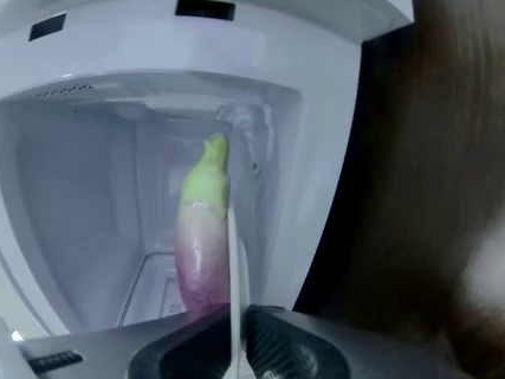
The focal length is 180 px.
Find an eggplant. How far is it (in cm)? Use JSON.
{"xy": [202, 229], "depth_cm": 11.4}
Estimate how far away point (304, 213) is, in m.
0.098
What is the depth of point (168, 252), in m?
0.384
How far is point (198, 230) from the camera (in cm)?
11.3
